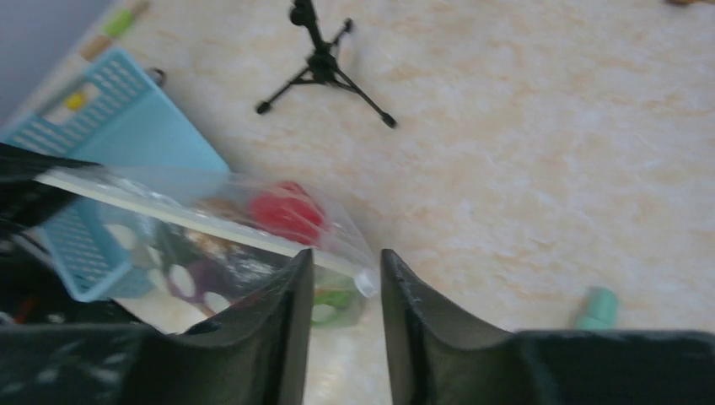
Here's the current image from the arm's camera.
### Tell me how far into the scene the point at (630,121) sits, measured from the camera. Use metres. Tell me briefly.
The camera is separated from the point at (630,121) by 0.44 metres.

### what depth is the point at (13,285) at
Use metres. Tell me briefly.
From the lens, the point at (13,285) is about 0.45 metres away.

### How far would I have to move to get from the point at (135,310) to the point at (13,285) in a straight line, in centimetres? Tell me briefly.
The distance separating the point at (135,310) and the point at (13,285) is roughly 15 centimetres.

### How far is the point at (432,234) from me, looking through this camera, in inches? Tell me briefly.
The camera sees the point at (432,234) at a depth of 17 inches.

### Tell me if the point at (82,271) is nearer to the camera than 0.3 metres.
No

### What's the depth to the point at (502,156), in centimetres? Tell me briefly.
In this image, the depth of the point at (502,156) is roughly 45 centimetres.

